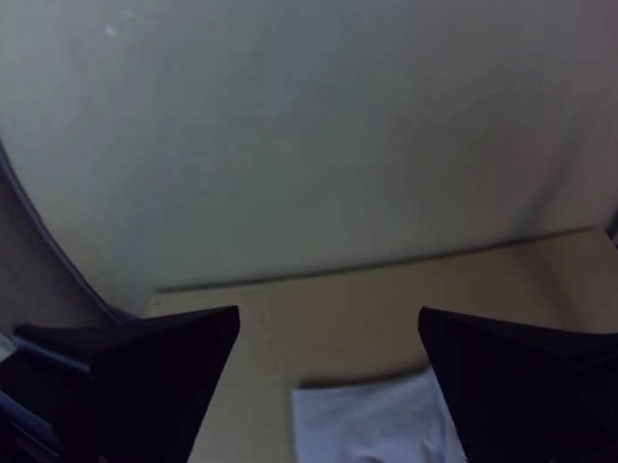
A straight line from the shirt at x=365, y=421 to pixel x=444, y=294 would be 0.278 metres long.
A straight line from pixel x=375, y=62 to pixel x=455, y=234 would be 0.382 metres long.
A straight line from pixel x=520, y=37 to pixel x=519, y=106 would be 0.122 metres long.
